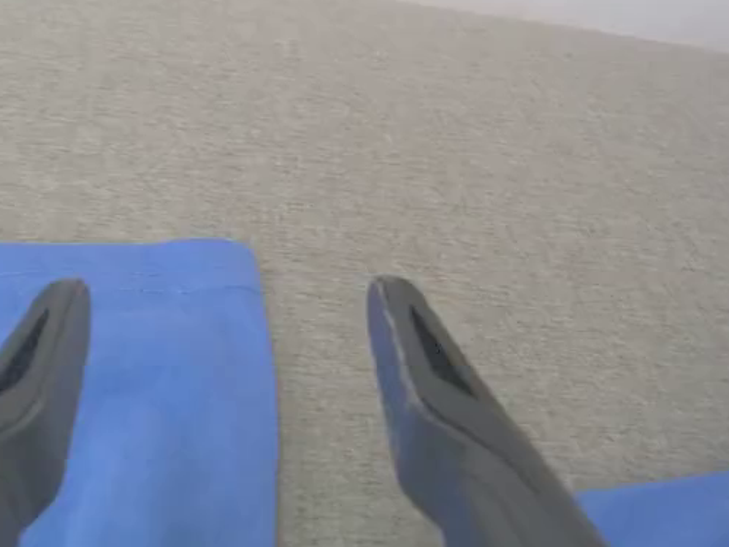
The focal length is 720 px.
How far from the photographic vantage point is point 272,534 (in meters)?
0.185

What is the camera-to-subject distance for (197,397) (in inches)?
7.81

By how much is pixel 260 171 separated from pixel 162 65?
0.077 m

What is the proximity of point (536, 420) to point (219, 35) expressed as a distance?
21.4cm

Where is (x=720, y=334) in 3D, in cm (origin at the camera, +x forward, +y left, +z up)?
(27.5, -12.2, -2.0)

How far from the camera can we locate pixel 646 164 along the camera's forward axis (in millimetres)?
336

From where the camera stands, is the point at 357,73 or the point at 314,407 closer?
the point at 314,407

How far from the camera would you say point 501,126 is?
1.072 ft

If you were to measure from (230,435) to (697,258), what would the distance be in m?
0.199

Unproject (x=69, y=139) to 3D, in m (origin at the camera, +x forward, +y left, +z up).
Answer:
(0.250, 0.107, 0.048)

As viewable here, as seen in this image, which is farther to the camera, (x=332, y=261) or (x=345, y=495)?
(x=332, y=261)

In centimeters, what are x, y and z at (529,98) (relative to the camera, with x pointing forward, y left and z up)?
(35.2, -7.7, 8.2)

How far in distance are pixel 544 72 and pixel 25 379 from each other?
13.53 inches

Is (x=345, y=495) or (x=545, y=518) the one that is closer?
(x=545, y=518)

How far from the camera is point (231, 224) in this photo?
24.2cm

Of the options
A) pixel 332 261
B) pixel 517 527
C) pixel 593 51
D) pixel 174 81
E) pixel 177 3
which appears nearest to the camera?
pixel 517 527

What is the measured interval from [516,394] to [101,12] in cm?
24.3

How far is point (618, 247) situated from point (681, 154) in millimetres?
89

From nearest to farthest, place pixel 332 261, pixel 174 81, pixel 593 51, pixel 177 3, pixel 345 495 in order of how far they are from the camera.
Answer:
pixel 345 495, pixel 332 261, pixel 174 81, pixel 177 3, pixel 593 51

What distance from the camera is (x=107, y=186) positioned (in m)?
0.240

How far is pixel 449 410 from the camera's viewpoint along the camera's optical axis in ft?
0.280

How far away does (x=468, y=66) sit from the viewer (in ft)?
1.185

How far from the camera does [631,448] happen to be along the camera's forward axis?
0.767 feet
